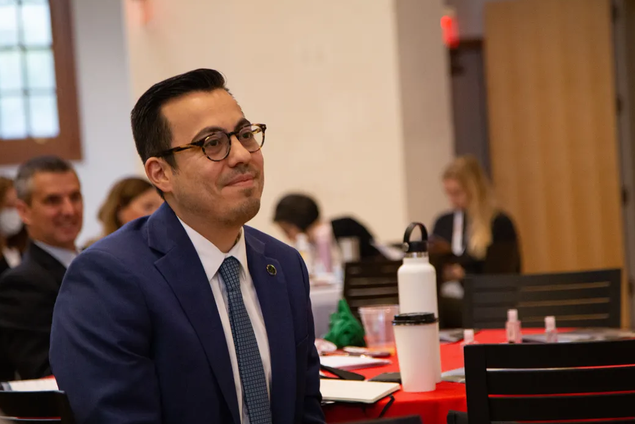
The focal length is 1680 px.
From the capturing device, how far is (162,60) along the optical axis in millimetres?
13071

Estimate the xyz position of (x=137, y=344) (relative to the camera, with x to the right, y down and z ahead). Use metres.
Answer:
(-0.35, 0.26, 3.32)

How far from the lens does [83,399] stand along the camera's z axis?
3.24 metres

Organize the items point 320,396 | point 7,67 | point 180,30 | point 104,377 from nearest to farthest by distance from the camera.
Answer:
point 104,377 → point 320,396 → point 180,30 → point 7,67

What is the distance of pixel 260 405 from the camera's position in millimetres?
3543

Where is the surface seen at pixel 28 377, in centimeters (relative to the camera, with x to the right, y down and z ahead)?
(-97, 55, 564)

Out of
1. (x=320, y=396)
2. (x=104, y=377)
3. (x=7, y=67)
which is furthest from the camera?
(x=7, y=67)

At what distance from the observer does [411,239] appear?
4278mm

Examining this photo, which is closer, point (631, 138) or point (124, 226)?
point (124, 226)

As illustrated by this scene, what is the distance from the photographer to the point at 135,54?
13.1 metres

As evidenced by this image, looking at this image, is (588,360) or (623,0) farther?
(623,0)

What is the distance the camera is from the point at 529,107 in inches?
580

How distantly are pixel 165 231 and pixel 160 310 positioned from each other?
283 mm

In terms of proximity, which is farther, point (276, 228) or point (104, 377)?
point (276, 228)

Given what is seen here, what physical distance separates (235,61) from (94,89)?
10.4 feet

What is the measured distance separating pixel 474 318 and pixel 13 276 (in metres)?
1.79

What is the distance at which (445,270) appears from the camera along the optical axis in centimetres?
1142

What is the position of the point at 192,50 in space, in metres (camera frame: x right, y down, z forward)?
(-0.98, -1.26, 13.11)

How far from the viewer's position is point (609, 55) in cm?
1437

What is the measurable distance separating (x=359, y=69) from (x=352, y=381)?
8798 millimetres

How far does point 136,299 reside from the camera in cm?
336

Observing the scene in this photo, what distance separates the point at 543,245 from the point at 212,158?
11.3m

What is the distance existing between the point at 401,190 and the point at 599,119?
241 cm
